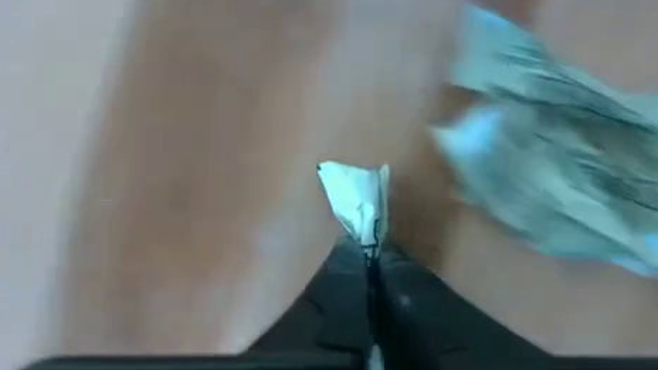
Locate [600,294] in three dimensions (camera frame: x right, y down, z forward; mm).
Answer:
(59, 24, 99)

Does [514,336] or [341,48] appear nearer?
[514,336]

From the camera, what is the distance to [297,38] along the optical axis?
0.278 ft

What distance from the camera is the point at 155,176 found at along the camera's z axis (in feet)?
0.290

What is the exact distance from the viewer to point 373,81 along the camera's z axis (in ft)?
0.282

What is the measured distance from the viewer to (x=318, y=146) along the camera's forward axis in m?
0.089

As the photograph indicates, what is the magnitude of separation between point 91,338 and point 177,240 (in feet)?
0.093

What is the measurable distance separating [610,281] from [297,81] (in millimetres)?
79

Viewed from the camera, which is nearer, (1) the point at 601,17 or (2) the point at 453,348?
(2) the point at 453,348

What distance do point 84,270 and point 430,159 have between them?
0.072 meters

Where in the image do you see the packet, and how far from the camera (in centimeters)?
(359, 204), 9.1 centimeters

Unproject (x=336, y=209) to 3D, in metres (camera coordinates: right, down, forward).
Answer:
(0.002, 0.005, 0.091)

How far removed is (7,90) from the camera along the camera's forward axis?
8.6cm

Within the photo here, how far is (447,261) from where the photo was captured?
98 millimetres

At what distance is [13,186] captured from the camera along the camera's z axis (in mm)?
89

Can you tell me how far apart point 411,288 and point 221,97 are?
0.162 feet

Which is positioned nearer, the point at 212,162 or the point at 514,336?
the point at 514,336

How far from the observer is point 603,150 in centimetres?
9.2
